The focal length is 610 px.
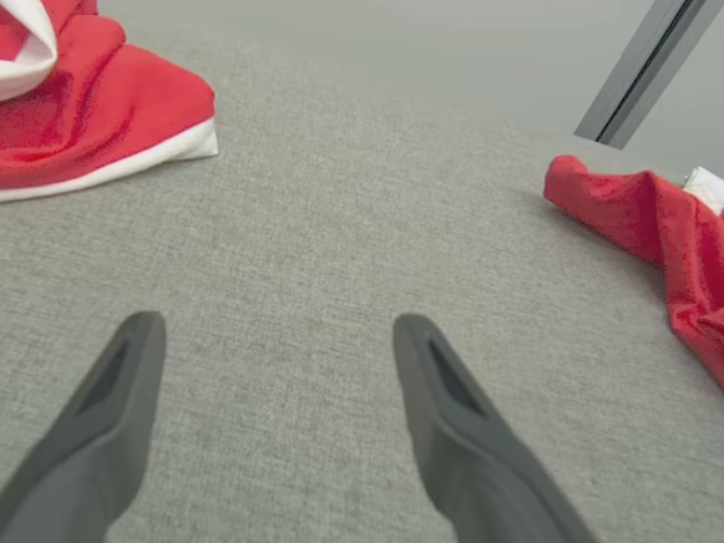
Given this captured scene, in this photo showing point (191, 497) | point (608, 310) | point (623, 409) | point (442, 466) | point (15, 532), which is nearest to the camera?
point (15, 532)

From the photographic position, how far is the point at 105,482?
0.07 meters

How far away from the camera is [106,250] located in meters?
0.20

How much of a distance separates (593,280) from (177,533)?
0.20m

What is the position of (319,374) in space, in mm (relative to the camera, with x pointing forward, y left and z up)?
(189, 13, -32)

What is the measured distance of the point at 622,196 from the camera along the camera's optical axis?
28.5cm

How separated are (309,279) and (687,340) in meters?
0.16

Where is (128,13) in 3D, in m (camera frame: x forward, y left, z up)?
(0.372, 0.145, 0.162)

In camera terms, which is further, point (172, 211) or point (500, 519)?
point (172, 211)

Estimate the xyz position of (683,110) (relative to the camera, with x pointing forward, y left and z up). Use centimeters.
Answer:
(75.8, -37.6, 19.0)

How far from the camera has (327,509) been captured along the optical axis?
0.518 ft

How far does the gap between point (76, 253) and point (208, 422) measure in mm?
76

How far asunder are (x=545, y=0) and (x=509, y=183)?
1.494 feet

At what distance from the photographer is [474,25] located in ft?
2.32

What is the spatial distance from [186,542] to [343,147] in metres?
0.21

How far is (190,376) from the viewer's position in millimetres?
173

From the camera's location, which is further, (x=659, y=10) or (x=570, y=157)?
(x=659, y=10)

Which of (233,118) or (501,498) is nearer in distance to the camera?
(501,498)

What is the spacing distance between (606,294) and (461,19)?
523 millimetres

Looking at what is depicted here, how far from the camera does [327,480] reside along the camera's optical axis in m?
0.16

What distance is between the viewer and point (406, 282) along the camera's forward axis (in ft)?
0.77

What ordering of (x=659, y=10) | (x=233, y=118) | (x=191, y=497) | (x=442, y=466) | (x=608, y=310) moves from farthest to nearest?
(x=659, y=10), (x=233, y=118), (x=608, y=310), (x=191, y=497), (x=442, y=466)

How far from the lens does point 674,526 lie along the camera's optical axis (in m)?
0.19
